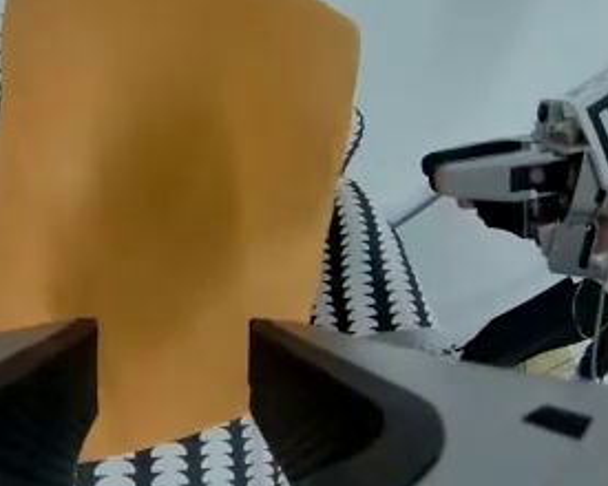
From the camera's point of view, is the surface at (388,317) more than 9 in away?
A. No
B. Yes
Answer: B
From the surface at (36,204), how far is the surface at (127,352)?
A. 21 in
B. 10 in
C. 2 in
D. 5 in
Answer: D
Find the depth of the surface at (127,352).
A. 6 in
B. 9 in
Answer: B
The surface at (363,204) is it farther from camera than the surface at (135,252)?
A. Yes
B. No
Answer: A
